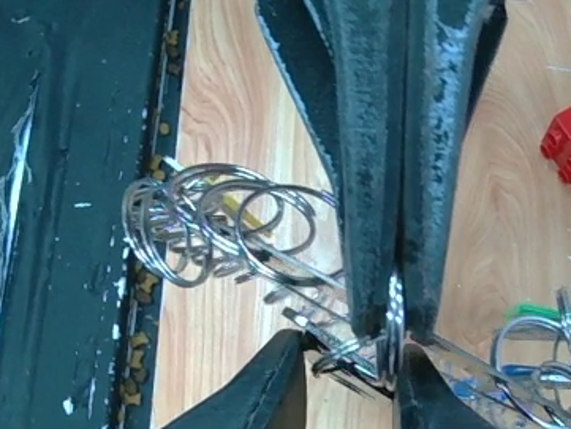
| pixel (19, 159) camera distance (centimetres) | 39.1 |
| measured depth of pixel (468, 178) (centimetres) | 35.2 |
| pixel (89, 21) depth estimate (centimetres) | 41.2 |
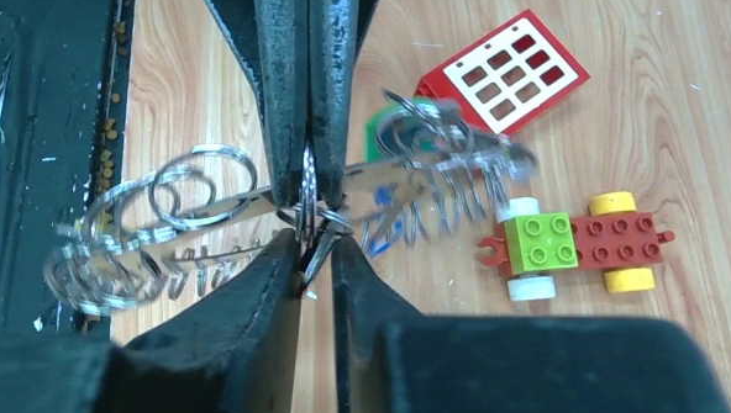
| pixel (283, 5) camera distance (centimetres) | 8.6 |
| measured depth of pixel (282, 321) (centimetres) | 11.0 |
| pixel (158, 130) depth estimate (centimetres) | 34.6 |
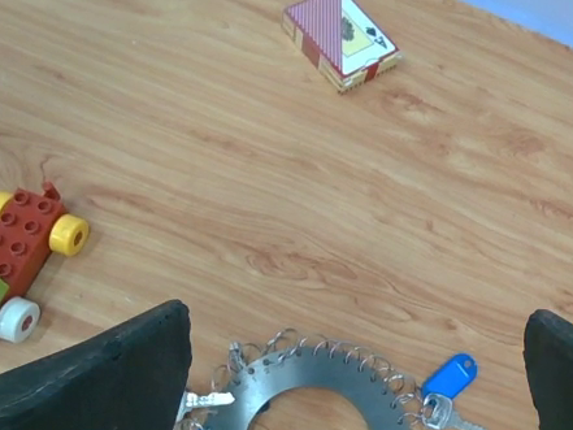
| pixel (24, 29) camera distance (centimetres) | 50.7 |
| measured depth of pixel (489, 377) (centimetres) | 38.9 |
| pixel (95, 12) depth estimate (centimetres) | 52.0 |
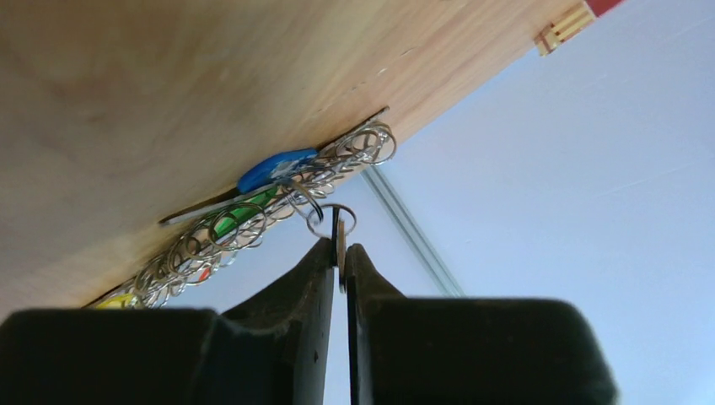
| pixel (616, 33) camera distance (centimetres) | 43.3 |
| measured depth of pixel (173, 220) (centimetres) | 11.4 |
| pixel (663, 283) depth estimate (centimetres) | 52.6 |
